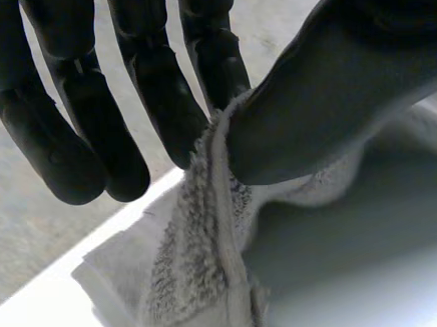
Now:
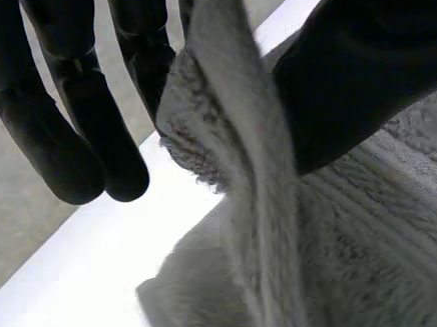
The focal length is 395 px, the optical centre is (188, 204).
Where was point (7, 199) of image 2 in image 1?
[11, 229]
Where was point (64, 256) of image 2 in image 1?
[57, 292]
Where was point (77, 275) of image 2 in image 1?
[66, 314]
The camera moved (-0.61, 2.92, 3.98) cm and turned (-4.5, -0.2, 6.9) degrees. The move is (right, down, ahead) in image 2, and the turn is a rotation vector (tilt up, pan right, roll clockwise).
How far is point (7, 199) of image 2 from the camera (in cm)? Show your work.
Match in image 1: (11, 229)
Lens distortion: small
Corrected for the turn = (11, 229) rotated by (4.5, 0.2, -6.9) degrees = (16, 219)
Parallax in y = 219 − 199 = 20 px
Pixels from centre = 219 − 204 = 15 px
Depth = (focal length × move down − pixels from centre × move ahead) / parallax = (395 × 2.92 − 15 × 3.98) / 20 = (1153.4 − 59.7) / 20 = 1093.7 / 20 = 54.7 cm
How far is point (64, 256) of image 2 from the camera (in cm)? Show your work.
Match in image 1: (57, 292)
Lens distortion: small
Corrected for the turn = (57, 292) rotated by (4.5, 0.2, -6.9) degrees = (70, 275)
Parallax in y = 275 − 256 = 19 px
Pixels from centre = 275 − 204 = 71 px
Depth = (focal length × move down − pixels from centre × move ahead) / parallax = (395 × 2.92 − 71 × 3.98) / 19 = (1153.4 − 282.58) / 19 = 870.82 / 19 = 45.8 cm
